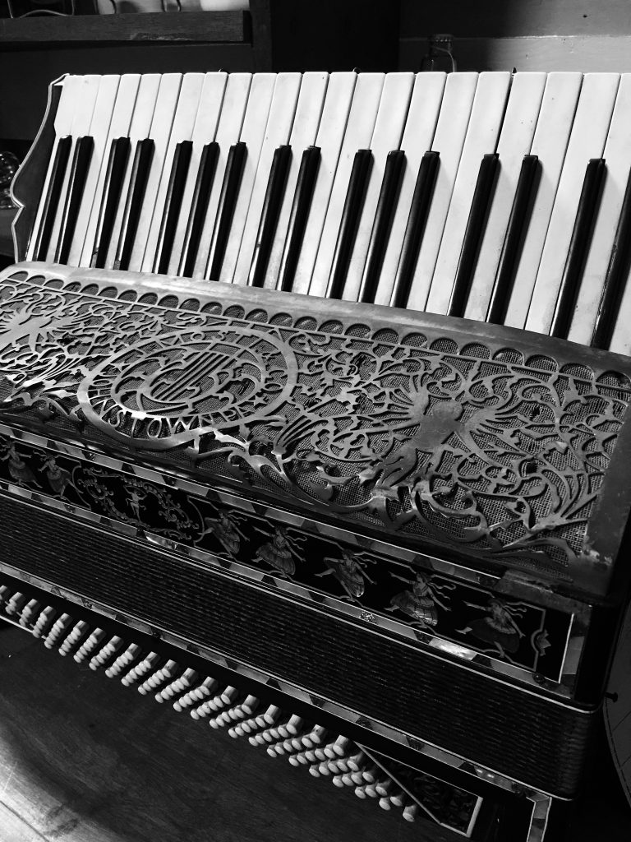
Length of the black piano key seen at column 579, row 247 (longest side)? Answer: 8.4 cm.
open gripper how much for the black piano key seen at column 579, row 247? Answer: 0.8 cm.
Along whichever side is longest, how long is the white piano key seen at column 571, row 191? Answer: 12.3 cm.
